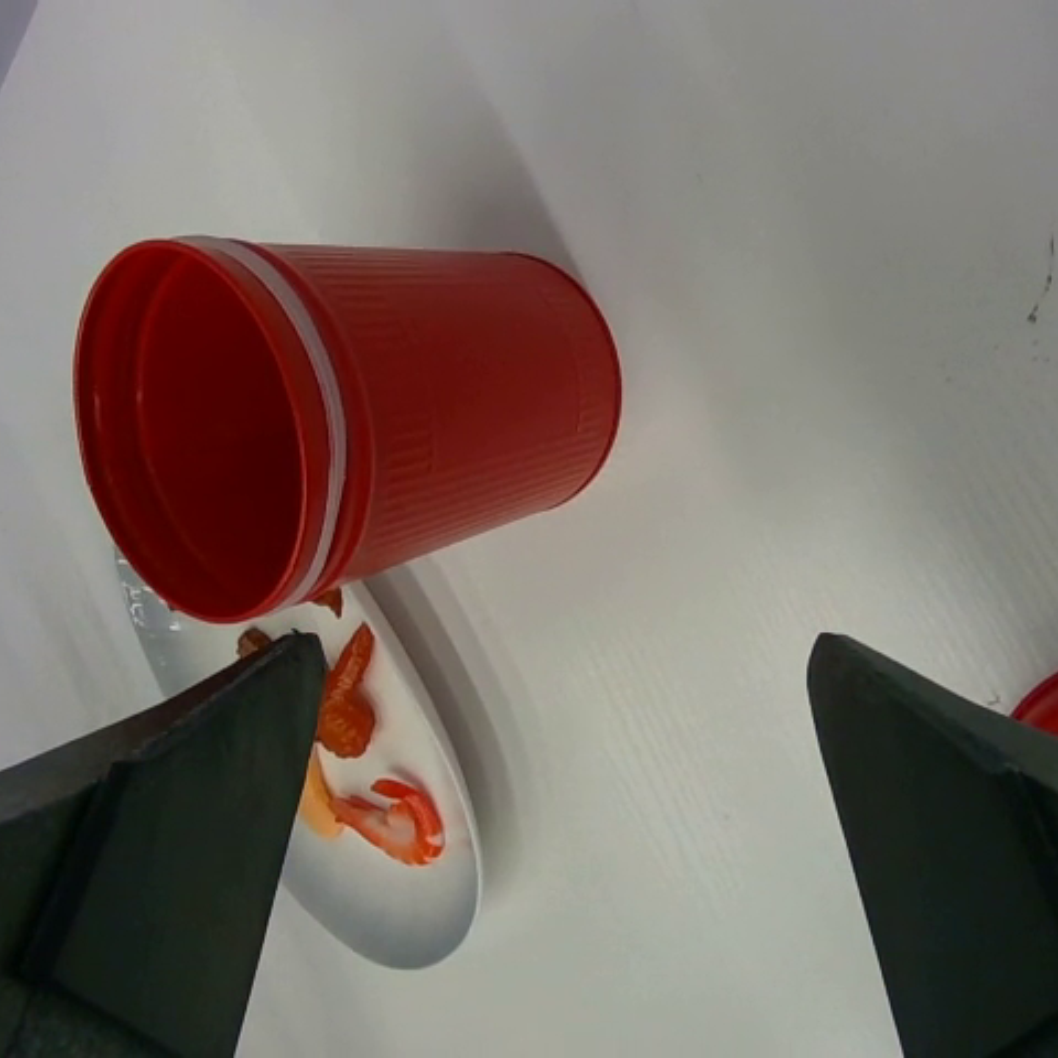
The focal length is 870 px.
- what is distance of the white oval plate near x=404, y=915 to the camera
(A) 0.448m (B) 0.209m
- A
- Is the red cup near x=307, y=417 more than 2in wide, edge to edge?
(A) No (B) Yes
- B
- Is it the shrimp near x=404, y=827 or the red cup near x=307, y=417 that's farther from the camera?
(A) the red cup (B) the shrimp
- B
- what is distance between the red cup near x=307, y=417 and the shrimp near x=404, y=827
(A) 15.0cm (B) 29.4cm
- B
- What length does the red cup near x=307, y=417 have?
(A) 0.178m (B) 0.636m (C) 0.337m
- A
